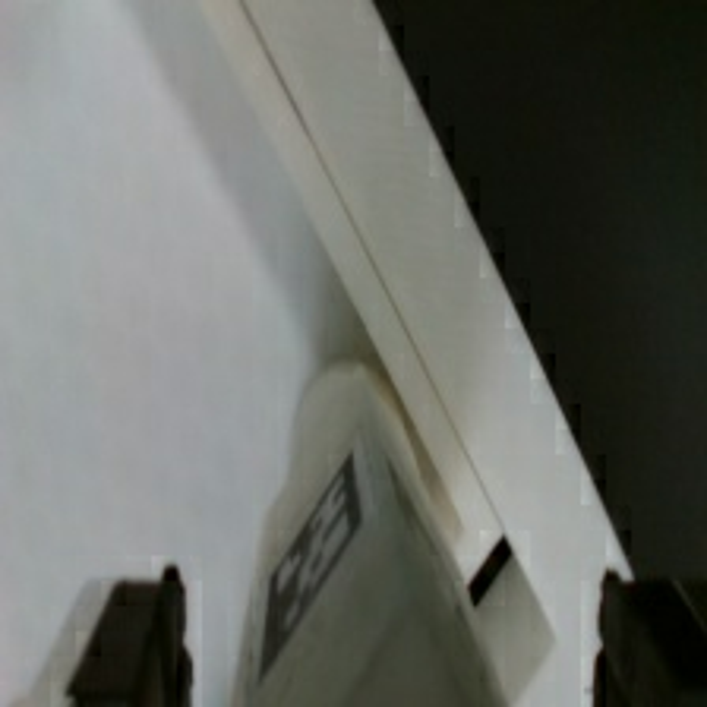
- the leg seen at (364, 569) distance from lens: 6 centimeters
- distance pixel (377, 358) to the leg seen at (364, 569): 8 centimeters
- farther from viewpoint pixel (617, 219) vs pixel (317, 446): pixel (617, 219)
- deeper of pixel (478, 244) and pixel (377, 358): pixel (377, 358)
